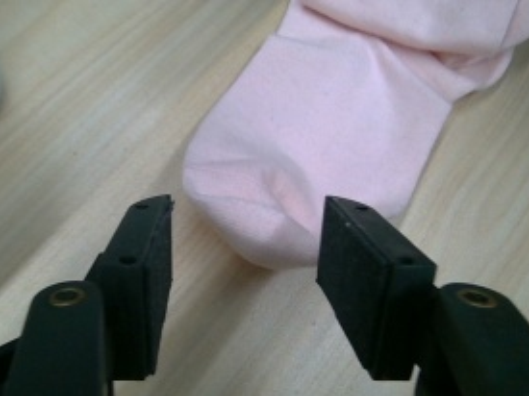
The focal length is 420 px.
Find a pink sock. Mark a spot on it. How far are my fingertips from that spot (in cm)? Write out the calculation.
Where the fingertips would meet: pixel (256, 238), depth ≈ 11.2 cm
Pink sock: pixel (320, 129), depth ≈ 16.1 cm
Forward = object depth - fingertip depth = 16.1 - 11.2 = 4.9 cm
Right of the fingertips ≈ 2.9 cm
Down from the fingertips ≈ -4.1 cm
Total distance = sqrt(forward^2 + right^2 + down^2) = sqrt(4.9^2 + 2.9^2 + (-4.1)^2) = 7.0 cm
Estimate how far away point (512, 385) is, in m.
0.048
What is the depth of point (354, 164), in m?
0.160
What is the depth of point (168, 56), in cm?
16.8
